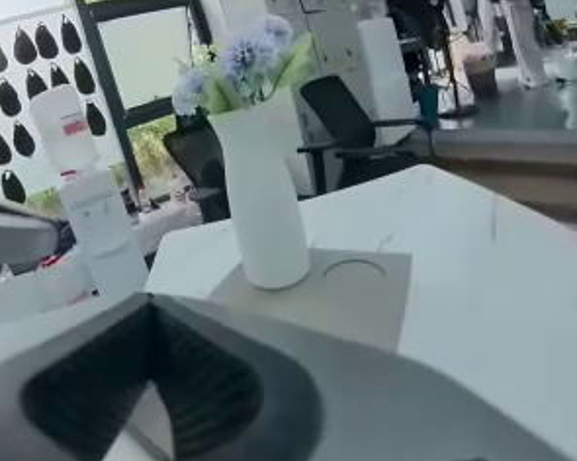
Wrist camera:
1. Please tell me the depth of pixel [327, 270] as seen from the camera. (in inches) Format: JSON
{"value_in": 17.1}
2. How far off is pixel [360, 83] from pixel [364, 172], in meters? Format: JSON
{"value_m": 1.071}
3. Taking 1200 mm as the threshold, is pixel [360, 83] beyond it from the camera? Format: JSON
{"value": true}
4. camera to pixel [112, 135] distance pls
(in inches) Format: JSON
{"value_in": 67.0}
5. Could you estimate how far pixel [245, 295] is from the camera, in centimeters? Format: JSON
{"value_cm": 41.0}
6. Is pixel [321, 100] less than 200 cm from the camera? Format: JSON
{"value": true}
